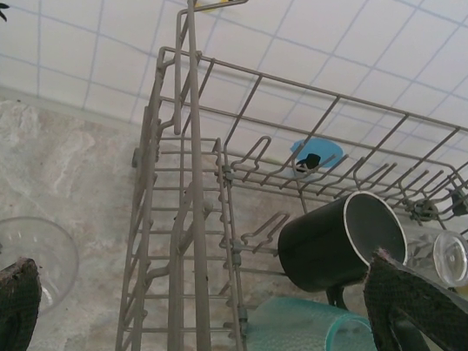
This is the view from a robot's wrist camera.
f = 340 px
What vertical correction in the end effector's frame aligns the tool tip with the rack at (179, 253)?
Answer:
0.045 m down
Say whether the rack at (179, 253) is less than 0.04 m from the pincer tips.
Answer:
no
